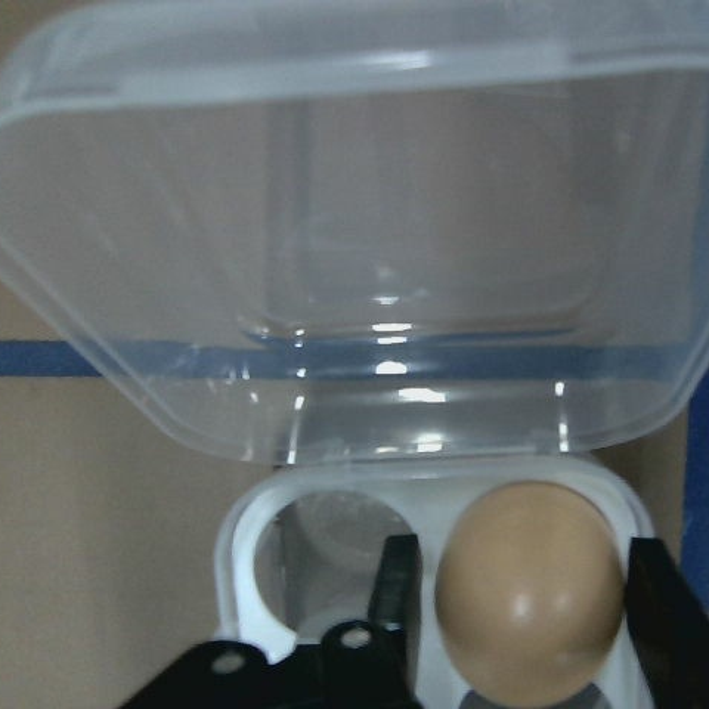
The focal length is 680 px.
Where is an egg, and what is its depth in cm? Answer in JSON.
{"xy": [529, 590], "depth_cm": 13.5}
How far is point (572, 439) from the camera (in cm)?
18.1
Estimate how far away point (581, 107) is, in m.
0.173
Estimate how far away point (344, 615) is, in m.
0.174
